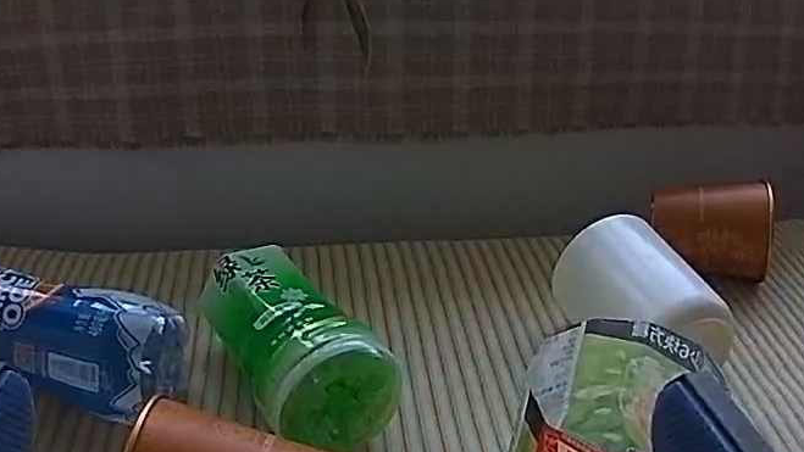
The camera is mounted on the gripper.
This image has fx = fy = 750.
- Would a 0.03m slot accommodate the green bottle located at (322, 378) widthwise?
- no
